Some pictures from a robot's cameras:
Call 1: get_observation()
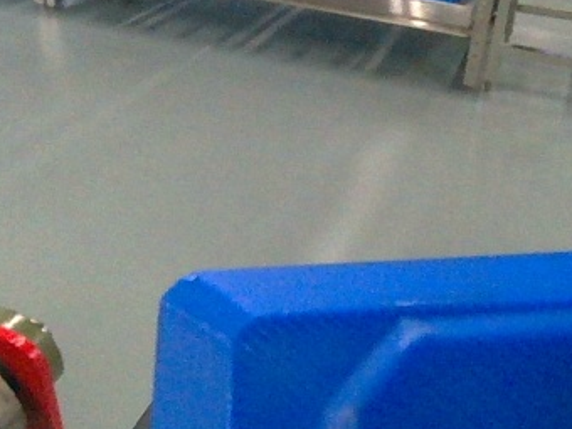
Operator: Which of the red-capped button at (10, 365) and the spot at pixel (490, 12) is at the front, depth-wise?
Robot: red-capped button at (10, 365)
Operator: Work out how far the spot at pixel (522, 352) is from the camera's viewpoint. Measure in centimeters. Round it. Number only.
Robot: 6
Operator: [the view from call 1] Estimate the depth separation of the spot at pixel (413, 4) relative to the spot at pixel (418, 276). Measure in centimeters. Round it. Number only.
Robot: 229
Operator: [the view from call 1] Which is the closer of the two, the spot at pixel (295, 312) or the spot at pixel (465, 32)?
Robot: spot at pixel (295, 312)
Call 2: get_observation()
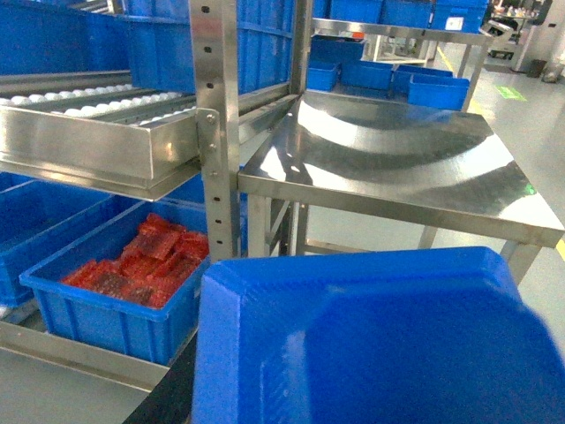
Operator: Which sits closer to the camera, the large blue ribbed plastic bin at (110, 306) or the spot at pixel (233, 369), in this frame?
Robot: spot at pixel (233, 369)
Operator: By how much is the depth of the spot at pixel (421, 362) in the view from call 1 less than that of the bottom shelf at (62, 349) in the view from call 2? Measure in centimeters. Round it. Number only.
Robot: 76
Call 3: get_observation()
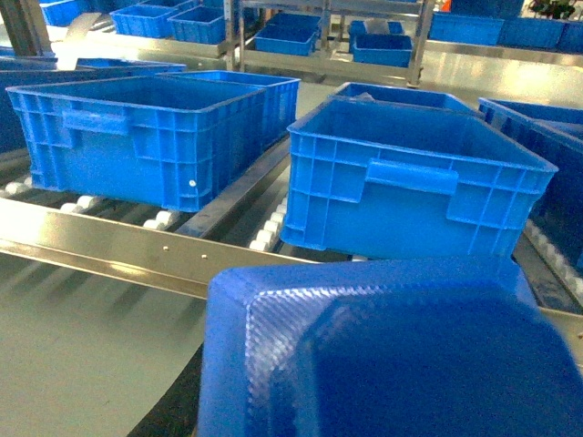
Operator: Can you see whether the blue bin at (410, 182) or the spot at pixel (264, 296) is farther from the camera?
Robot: blue bin at (410, 182)
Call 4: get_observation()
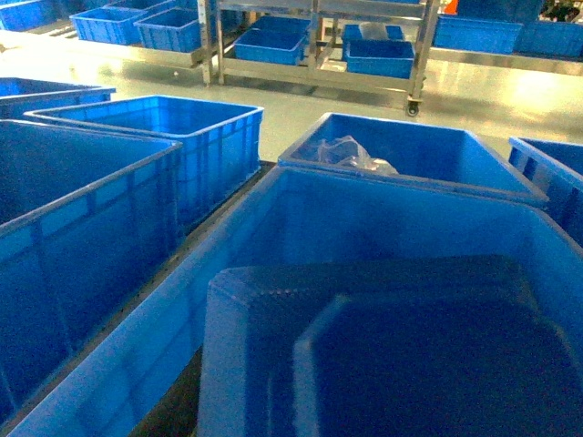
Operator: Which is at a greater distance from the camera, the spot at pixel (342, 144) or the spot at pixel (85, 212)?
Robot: spot at pixel (342, 144)
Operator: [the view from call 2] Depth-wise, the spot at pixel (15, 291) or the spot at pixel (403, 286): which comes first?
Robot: spot at pixel (403, 286)
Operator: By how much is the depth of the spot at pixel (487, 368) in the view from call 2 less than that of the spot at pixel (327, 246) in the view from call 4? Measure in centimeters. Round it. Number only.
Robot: 43
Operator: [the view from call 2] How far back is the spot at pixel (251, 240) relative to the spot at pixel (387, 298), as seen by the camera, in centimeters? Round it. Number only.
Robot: 65
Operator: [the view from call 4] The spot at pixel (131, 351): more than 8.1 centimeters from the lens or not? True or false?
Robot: true
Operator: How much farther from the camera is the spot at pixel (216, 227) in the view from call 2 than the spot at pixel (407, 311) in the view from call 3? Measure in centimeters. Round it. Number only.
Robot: 59
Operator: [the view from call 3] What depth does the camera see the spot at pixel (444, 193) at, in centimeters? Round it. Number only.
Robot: 44
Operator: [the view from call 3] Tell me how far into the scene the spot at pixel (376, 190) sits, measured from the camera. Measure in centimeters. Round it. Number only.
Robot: 47
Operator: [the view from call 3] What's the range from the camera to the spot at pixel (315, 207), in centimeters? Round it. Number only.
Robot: 51
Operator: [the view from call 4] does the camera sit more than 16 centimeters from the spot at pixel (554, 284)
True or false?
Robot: true
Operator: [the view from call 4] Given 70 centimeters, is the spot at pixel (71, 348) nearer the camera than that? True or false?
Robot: true
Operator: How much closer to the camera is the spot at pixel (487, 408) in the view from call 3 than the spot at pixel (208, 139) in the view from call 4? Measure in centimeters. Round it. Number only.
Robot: 59
